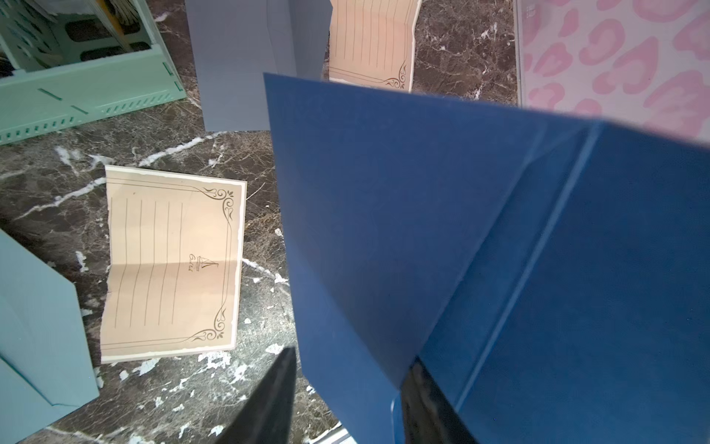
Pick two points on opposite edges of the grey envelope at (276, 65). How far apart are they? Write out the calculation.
True span ≈ 13.6 cm
Edges: (195, 65), (322, 65)
Apparent span = 322 - 195 = 127 px
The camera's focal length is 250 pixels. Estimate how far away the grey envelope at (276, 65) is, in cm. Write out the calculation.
Distance from the camera = focal length · true span / apparent span = 250 · 13.6 / 127 = 26.8 cm
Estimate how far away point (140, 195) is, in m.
0.258
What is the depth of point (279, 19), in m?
0.291
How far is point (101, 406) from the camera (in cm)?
26.5
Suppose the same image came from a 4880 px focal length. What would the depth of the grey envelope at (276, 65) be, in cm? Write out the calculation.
Distance from the camera = focal length · true span / apparent span = 4880 · 13.6 / 127 = 522.6 cm
